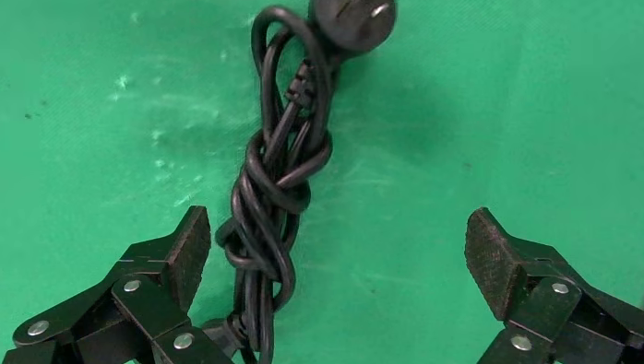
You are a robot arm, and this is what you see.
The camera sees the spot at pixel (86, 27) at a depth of 157 mm.
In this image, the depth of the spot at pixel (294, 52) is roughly 164 mm.
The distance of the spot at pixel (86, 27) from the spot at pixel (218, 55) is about 52 mm.
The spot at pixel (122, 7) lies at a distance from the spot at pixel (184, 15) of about 24 mm.
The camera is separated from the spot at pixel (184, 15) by 160 mm.
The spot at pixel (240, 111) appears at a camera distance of 171 mm.
